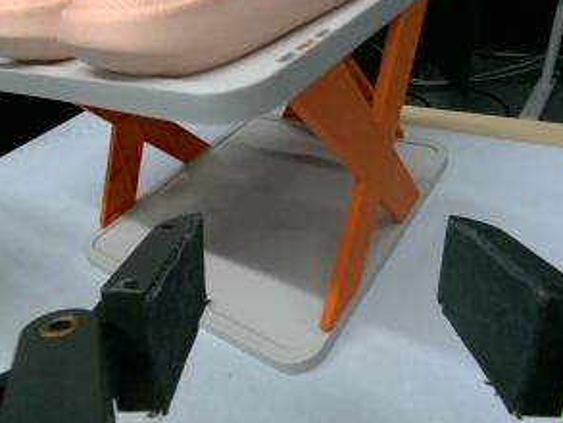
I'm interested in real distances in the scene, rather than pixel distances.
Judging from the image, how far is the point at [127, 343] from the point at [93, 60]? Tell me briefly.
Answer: It comes to 13.6 cm.
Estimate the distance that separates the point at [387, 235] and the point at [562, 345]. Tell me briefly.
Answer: It's about 24.3 cm.
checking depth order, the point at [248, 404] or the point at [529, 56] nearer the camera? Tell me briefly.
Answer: The point at [248, 404], I think.
